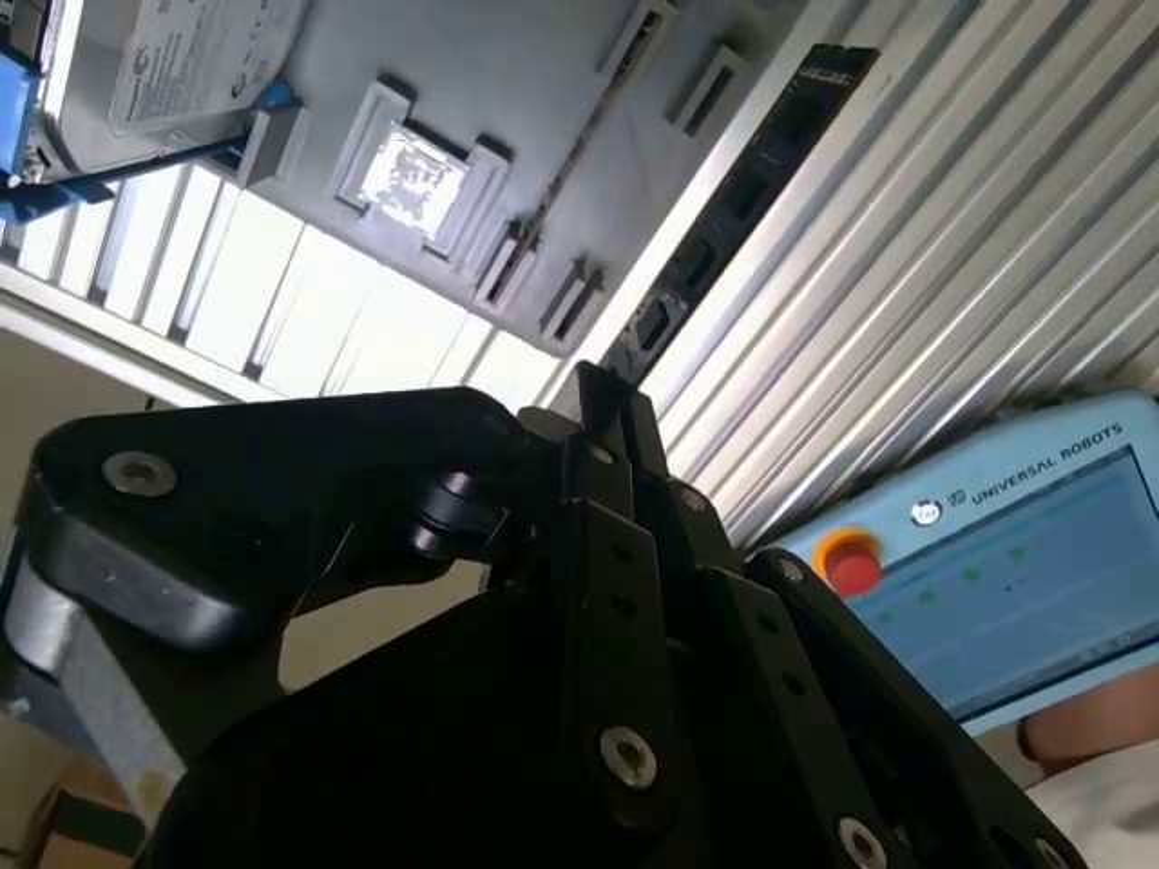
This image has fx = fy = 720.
[request] If I'm facing the camera, should I look to my right or left of the square silver processor chip at (411, 181) to find the red button at (852, 562)?
a. right
b. left
[reply] b.
[request] Turn the picture a quarter turn counterclockwise: would the red button at (852, 562) be above or below the square silver processor chip at (411, 181)?
a. above
b. below
[reply] a.
